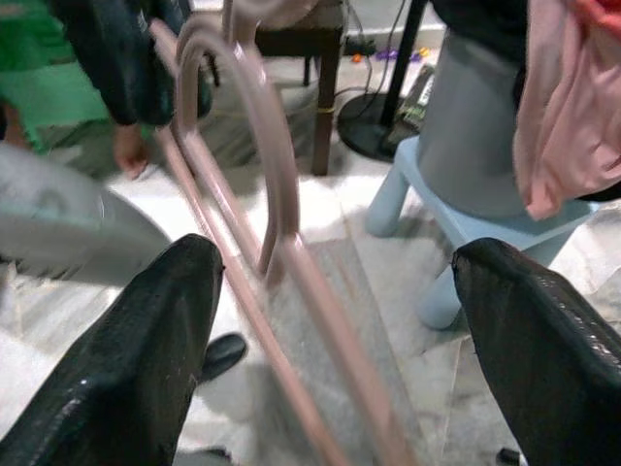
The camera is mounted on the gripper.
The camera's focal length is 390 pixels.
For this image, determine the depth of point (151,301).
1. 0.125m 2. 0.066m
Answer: 2
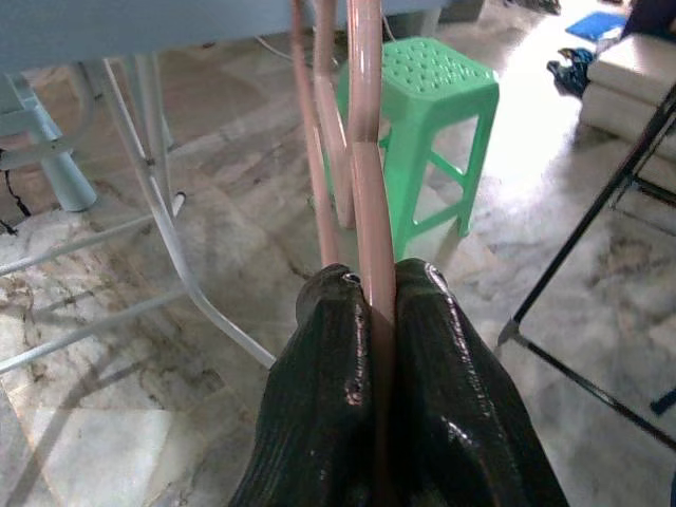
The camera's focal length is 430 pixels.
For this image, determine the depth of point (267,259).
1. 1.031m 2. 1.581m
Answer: 1
